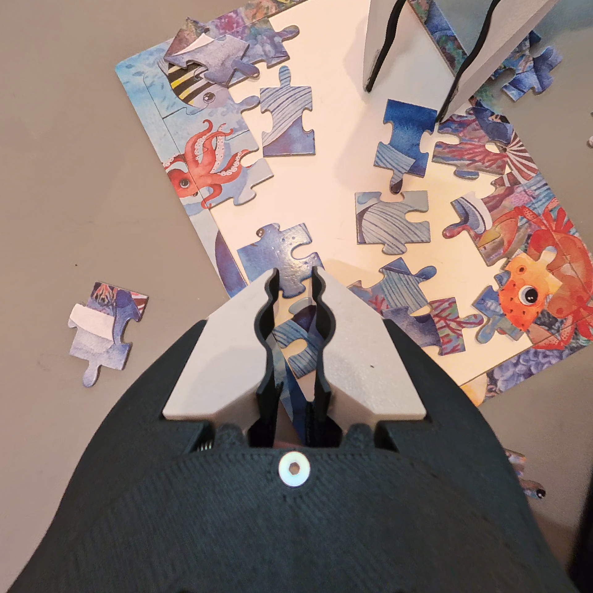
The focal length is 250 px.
Along the viewing direction, how far away is the surface at (21, 233)? -> Close to 15.7 cm.
Along the viewing direction, how far away is the surface at (477, 187)? -> Close to 16.2 cm.
Along the viewing direction, how far away is the surface at (495, 265)? -> Close to 15.9 cm.
Along the viewing direction, how far away is the surface at (560, 29)? -> Close to 17.1 cm.
Along the viewing direction, how far away is the surface at (157, 136)? -> Close to 16.3 cm.
Along the viewing direction, how far away is the surface at (517, 223)? -> Close to 16.0 cm.
Can you measure the surface at (517, 223) to the surface at (560, 29)? -> It's about 14.3 cm.
In this image, is the surface at (363, 71) over 30 cm away from the camera? True or false? -> False.
